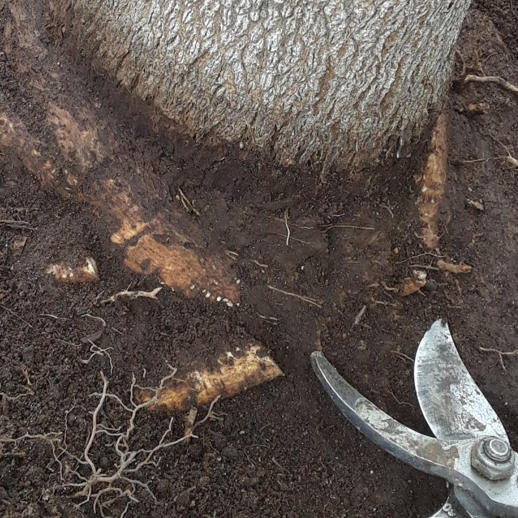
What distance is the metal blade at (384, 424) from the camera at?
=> 308mm
